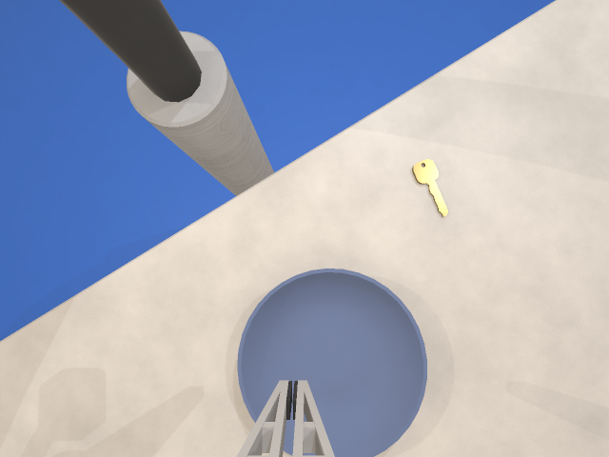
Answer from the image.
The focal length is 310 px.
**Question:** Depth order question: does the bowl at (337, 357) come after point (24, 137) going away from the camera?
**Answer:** no

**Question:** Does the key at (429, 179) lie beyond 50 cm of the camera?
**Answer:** no

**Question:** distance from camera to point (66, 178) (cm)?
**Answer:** 105.2 cm

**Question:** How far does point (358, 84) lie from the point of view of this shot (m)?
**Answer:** 1.054 m

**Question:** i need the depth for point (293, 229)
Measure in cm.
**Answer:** 27.7 cm

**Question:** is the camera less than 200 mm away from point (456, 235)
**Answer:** no

